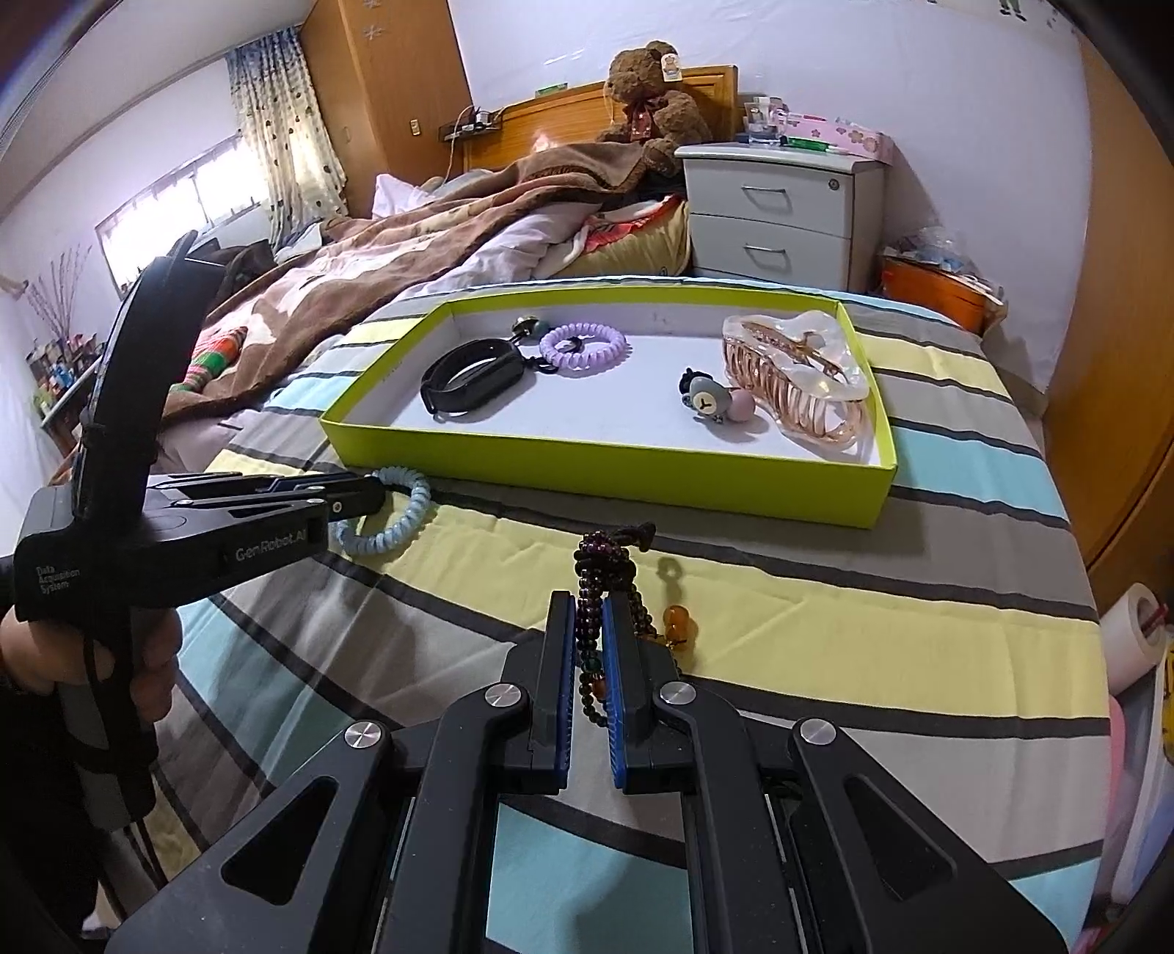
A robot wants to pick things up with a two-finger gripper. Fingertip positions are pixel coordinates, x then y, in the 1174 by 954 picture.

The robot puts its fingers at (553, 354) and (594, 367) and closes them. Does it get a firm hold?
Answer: No

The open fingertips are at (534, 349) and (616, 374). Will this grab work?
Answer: Yes

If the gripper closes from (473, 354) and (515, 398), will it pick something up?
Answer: Yes

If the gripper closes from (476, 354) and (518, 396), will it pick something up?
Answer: Yes

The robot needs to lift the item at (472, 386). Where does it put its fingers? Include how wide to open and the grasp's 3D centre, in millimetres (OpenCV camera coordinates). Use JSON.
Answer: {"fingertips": [[408, 411], [525, 347]], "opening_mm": 87, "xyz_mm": [-73, -73, 272]}

